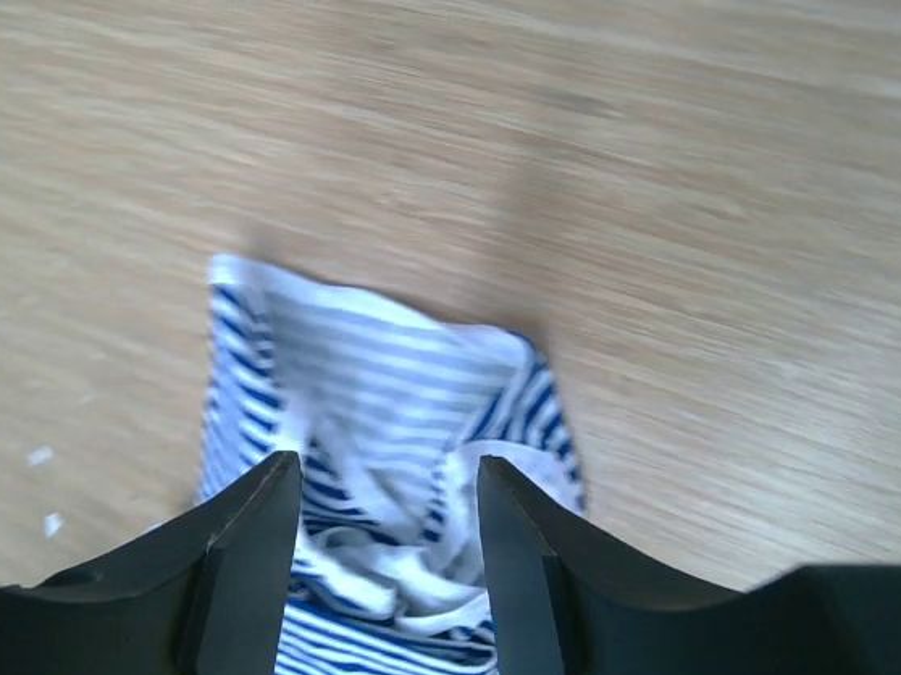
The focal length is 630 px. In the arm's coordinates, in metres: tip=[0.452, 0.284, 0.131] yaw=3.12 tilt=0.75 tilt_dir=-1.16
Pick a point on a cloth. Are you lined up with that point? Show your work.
Cloth: pixel (391, 399)
Spot straight below the gripper: (489, 380)
Error right in the image ≈ -0.043 m
Error up in the image ≈ -0.012 m
Image right, in the arm's axes = (cos(yaw), sin(yaw)) = (cos(3.12), sin(3.12)) = (-1.000, 0.022)
Image up, in the arm's axes = (-sin(yaw), cos(yaw)) = (-0.022, -1.000)
Move = error right * image right + error up * image up = -0.043 * (-1.000, 0.022) + (-0.012) * (-0.022, -1.000) = (0.043, 0.011) m
Goal = tip + move = (0.452, 0.284) + (0.043, 0.011) = (0.495, 0.295) m
Length of the move = sqrt(0.043^2 + 0.011^2) = 0.044 m
Lined up (within 0.02 m)? 0.044 >= 0.02, so no
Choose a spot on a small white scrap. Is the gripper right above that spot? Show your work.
Small white scrap: pixel (50, 524)
Spot straight below the gripper: (489, 380)
Error right in the image ≈ -0.262 m
Error up in the image ≈ -0.109 m
Image right, in the arm's axes = (cos(yaw), sin(yaw)) = (cos(3.12), sin(3.12)) = (-1.000, 0.022)
Image up, in the arm's axes = (-sin(yaw), cos(yaw)) = (-0.022, -1.000)
Move = error right * image right + error up * image up = -0.262 * (-1.000, 0.022) + (-0.109) * (-0.022, -1.000) = (0.264, 0.103) m
Goal = tip + move = (0.452, 0.284) + (0.264, 0.103) = (0.716, 0.387) m
Length of the move = sqrt(0.264^2 + 0.103^2) = 0.283 m
Lined up (within 0.02 m)? 0.283 >= 0.02, so no
